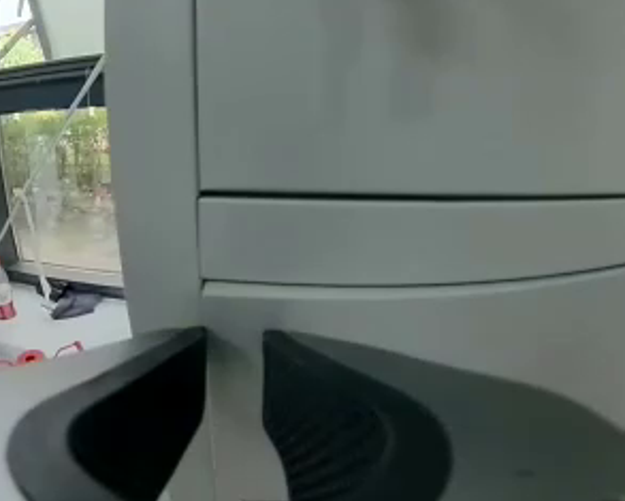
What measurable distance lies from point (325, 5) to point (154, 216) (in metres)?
0.09

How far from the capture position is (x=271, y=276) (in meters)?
0.12

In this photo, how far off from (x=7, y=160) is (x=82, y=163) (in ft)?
0.93

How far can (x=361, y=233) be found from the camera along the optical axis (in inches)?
4.57

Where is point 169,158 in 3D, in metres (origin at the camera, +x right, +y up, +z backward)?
(-0.047, 0.029, -0.095)

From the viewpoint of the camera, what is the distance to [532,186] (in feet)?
0.35

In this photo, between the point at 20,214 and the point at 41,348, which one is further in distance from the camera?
the point at 20,214

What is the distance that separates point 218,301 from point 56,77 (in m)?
0.94

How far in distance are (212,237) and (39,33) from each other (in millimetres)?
1308

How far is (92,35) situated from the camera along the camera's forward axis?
0.74m

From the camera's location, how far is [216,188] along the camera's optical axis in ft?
0.34

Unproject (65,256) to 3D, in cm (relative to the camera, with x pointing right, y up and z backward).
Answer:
(-91.2, -6.9, -99.4)

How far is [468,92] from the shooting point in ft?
0.34

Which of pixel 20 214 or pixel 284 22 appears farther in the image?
pixel 20 214

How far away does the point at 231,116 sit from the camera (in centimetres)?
9.4

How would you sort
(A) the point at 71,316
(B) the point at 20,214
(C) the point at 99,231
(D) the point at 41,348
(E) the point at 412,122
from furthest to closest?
(C) the point at 99,231, (B) the point at 20,214, (A) the point at 71,316, (D) the point at 41,348, (E) the point at 412,122

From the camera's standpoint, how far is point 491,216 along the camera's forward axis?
0.13m

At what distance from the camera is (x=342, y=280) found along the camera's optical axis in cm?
12.3

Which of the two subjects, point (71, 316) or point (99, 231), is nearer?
point (71, 316)

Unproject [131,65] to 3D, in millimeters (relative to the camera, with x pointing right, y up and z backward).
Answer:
(-58, 59, -81)

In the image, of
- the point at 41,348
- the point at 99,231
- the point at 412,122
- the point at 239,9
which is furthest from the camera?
the point at 99,231

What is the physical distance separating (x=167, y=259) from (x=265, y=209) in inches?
1.54

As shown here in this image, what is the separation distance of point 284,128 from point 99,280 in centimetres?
109.6
